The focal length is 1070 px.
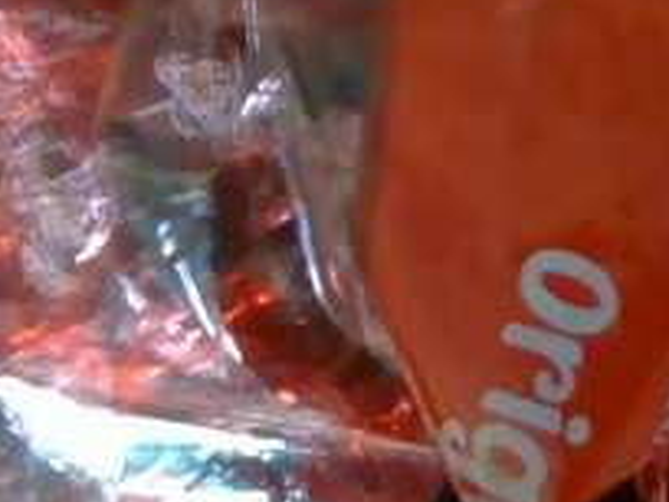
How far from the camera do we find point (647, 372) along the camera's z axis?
73 millimetres

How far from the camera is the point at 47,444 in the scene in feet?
0.354

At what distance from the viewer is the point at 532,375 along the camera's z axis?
0.074 metres

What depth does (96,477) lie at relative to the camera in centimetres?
10.7

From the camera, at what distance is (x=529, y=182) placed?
7.5 cm

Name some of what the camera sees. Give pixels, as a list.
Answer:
- red packet (293, 195)

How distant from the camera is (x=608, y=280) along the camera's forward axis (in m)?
0.073

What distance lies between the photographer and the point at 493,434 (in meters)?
0.075

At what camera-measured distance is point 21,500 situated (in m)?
0.110
